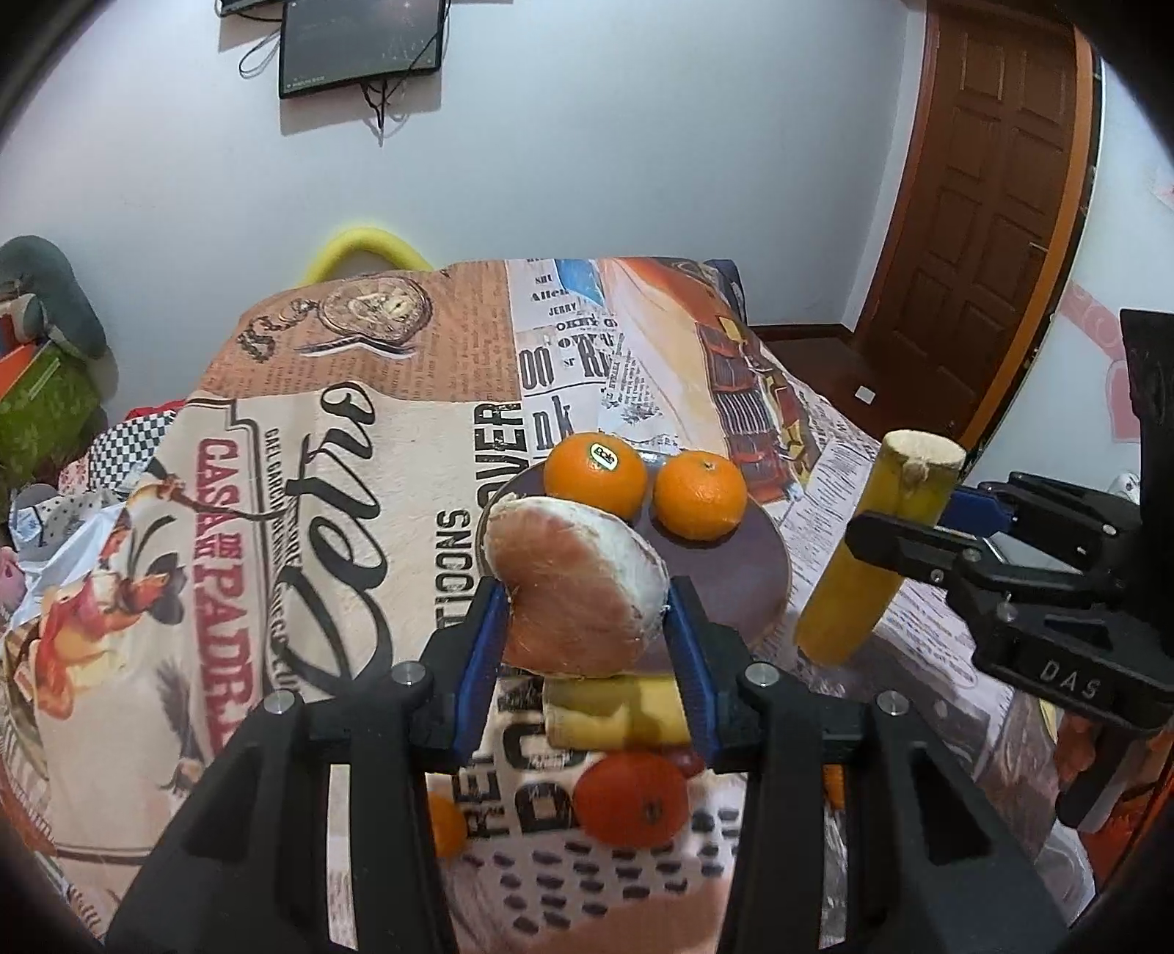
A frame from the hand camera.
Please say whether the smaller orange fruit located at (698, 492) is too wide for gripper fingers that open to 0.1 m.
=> no
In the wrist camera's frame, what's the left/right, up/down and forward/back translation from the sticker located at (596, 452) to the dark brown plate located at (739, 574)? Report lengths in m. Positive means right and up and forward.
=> (0.091, -0.077, -0.002)
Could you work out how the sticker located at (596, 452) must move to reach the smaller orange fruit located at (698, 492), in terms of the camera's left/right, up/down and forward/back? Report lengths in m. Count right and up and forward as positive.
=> (0.064, -0.024, 0.005)
